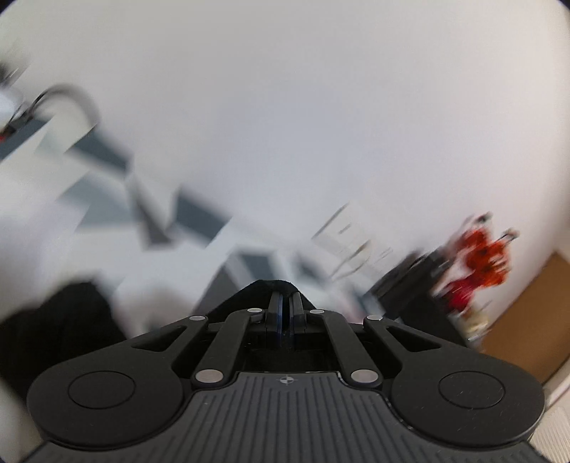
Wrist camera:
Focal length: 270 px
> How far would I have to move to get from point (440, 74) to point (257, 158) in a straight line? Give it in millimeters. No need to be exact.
392 mm.
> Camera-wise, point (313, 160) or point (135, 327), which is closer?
Point (135, 327).
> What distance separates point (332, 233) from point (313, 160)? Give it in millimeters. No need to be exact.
169 mm.
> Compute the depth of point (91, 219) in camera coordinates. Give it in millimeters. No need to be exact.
197 mm.
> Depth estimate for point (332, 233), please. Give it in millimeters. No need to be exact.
536 mm.
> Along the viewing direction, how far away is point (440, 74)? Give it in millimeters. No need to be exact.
375 mm.
